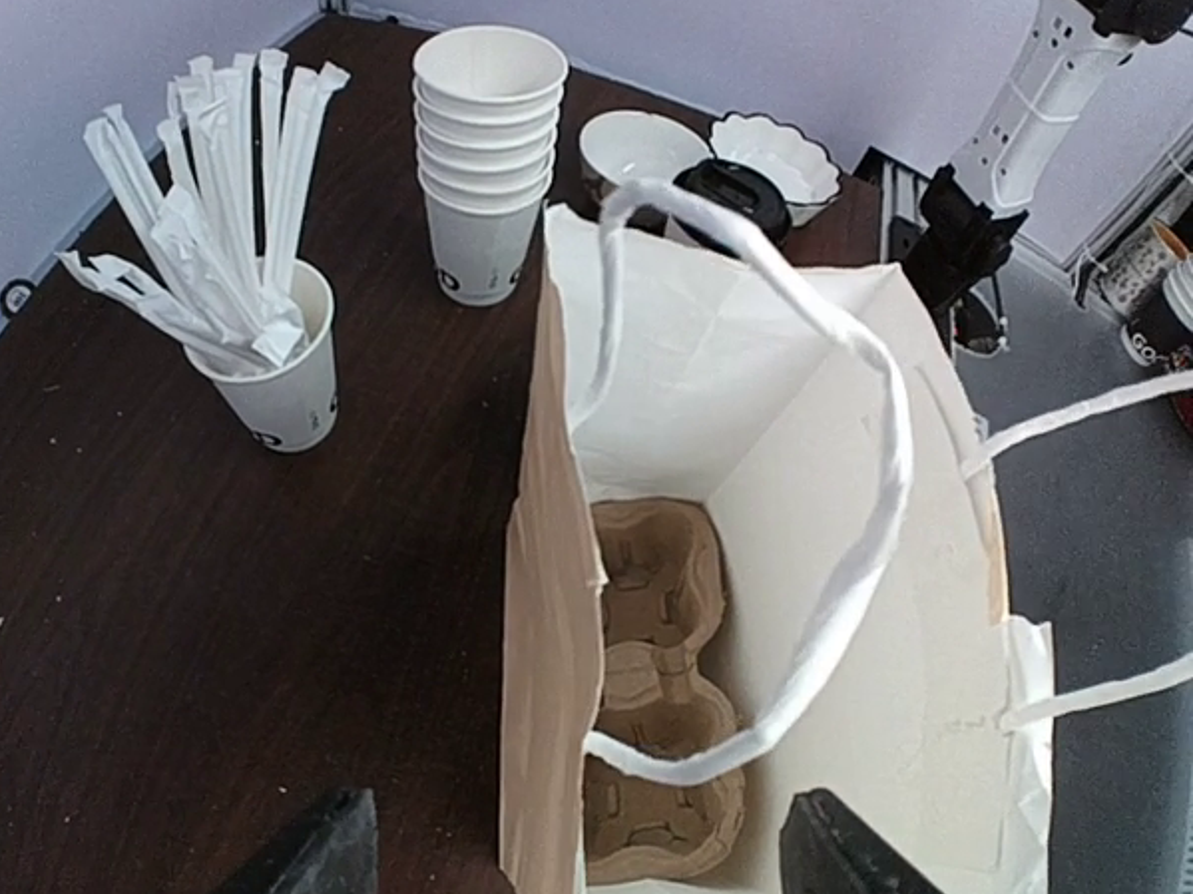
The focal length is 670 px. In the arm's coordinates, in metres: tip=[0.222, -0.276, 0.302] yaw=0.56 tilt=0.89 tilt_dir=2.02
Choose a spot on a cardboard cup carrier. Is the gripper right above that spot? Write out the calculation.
Cardboard cup carrier: pixel (656, 701)
Where the gripper would land: (508, 799)
Offset right in the picture ≈ 0.070 m
Offset up in the picture ≈ 0.051 m
Picture right, in the arm's axes = (cos(yaw), sin(yaw)) = (cos(0.56), sin(0.56)) = (0.847, 0.531)
Picture up, in the arm's axes = (-sin(yaw), cos(yaw)) = (-0.531, 0.847)
Move = offset right * picture right + offset up * picture up = 0.070 * (0.847, 0.531) + 0.051 * (-0.531, 0.847) = (0.032, 0.080) m
Goal = tip + move = (0.222, -0.276) + (0.032, 0.080) = (0.254, -0.196) m
Length of the move = sqrt(0.032^2 + 0.080^2) = 0.086 m
Lined up (within 0.02 m)? 0.086 >= 0.02, so no
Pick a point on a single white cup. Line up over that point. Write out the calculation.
Single white cup: pixel (277, 373)
Where the gripper would land: (508, 799)
Offset right in the picture ≈ -0.134 m
Offset up in the picture ≈ 0.199 m
Picture right, in the arm's axes = (cos(yaw), sin(yaw)) = (cos(0.56), sin(0.56)) = (0.847, 0.531)
Picture up, in the arm's axes = (-sin(yaw), cos(yaw)) = (-0.531, 0.847)
Move = offset right * picture right + offset up * picture up = -0.134 * (0.847, 0.531) + 0.199 * (-0.531, 0.847) = (-0.219, 0.097) m
Goal = tip + move = (0.222, -0.276) + (-0.219, 0.097) = (0.003, -0.179) m
Length of the move = sqrt((-0.219)^2 + 0.097^2) = 0.240 m
Lined up to begin with (within 0.02 m)? 0.240 >= 0.02, so no
